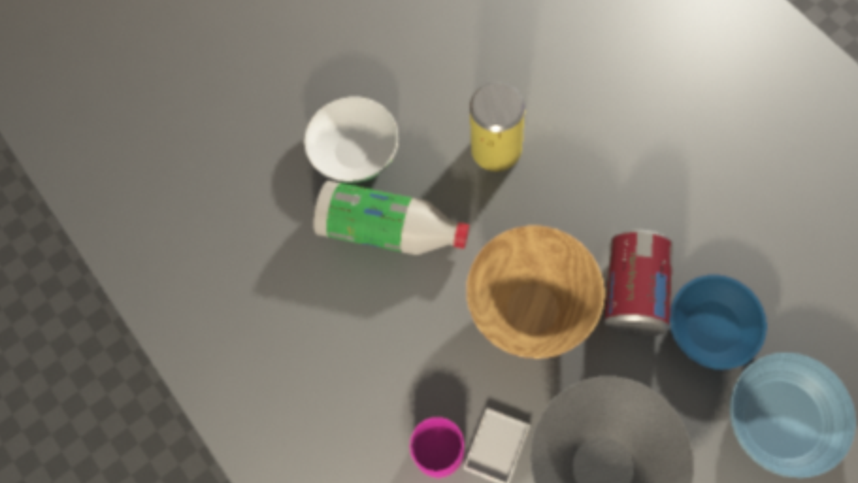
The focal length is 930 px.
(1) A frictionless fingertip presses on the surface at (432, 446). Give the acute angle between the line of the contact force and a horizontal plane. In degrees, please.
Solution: 90
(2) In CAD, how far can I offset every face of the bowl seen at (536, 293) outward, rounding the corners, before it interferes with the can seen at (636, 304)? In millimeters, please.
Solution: 20
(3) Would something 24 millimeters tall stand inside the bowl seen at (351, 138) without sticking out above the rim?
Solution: yes
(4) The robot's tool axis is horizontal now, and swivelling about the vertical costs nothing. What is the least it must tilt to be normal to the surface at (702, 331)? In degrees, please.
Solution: 90
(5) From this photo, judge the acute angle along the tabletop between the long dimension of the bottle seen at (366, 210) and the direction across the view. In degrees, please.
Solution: 14
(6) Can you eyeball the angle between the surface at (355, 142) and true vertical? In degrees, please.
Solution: 89
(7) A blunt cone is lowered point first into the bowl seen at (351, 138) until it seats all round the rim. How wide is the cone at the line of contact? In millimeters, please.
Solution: 115
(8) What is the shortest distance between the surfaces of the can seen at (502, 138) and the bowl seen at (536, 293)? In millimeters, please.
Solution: 107
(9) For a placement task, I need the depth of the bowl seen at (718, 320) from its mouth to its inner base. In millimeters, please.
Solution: 26
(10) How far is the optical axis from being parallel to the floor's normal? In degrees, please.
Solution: 20
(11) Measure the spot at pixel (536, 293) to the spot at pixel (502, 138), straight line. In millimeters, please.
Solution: 192
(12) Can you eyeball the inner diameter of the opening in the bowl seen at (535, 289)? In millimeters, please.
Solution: 153
